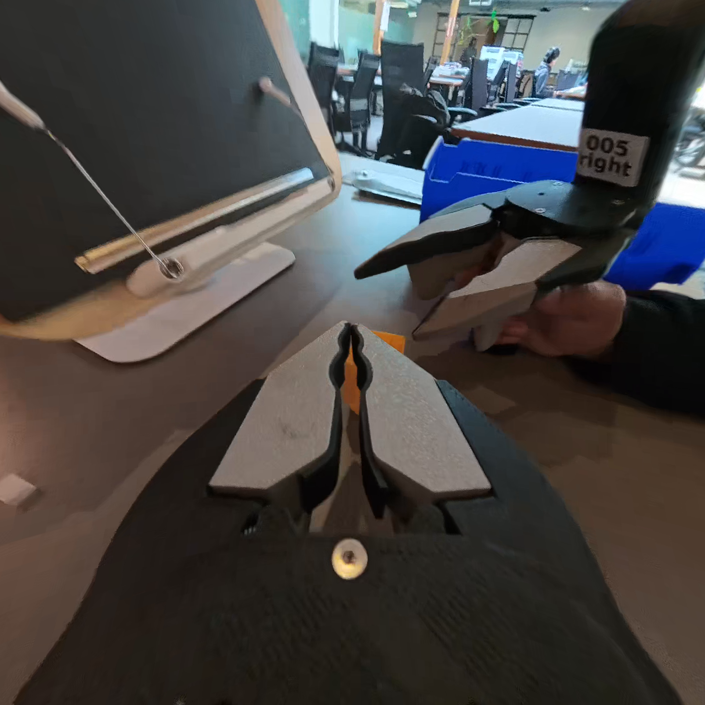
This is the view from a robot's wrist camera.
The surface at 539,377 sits 0.248 m from the camera.
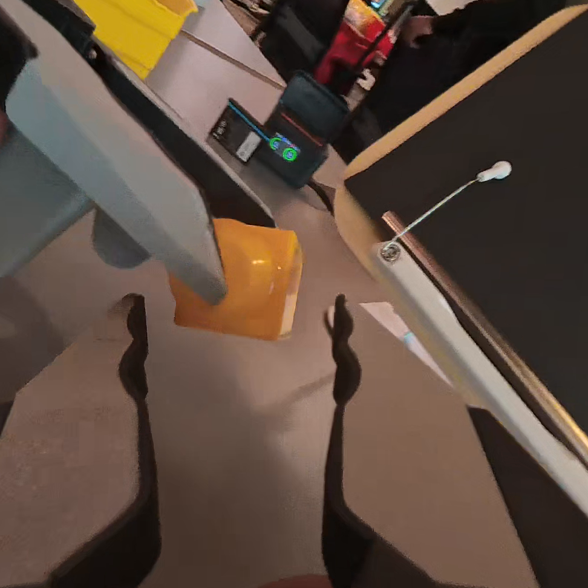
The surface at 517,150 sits 0.336 m from the camera.
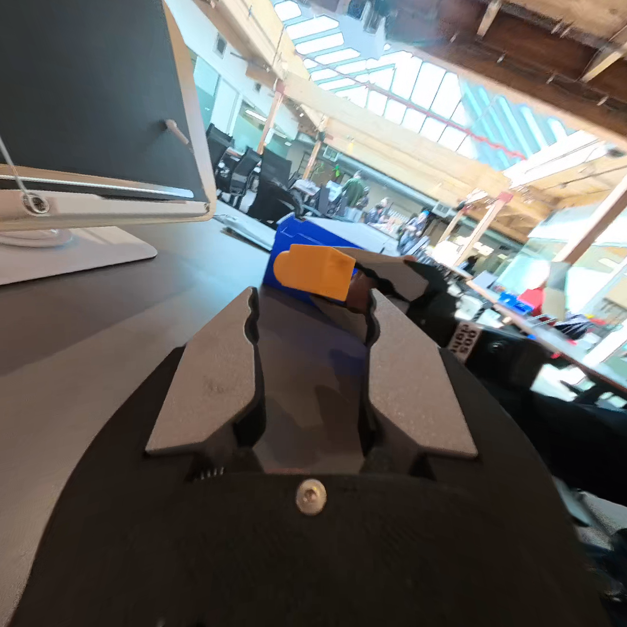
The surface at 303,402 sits 0.248 m from the camera.
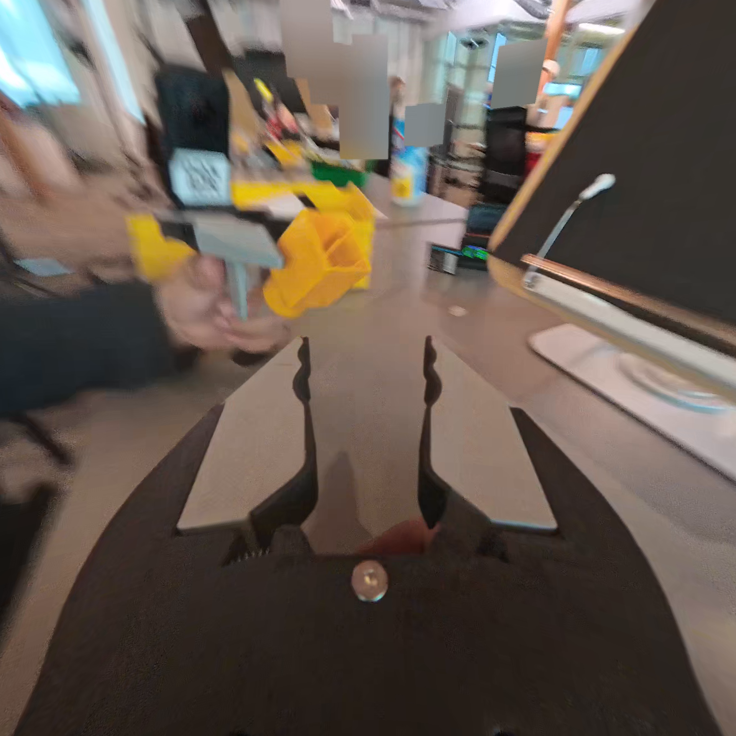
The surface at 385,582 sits 0.051 m from the camera.
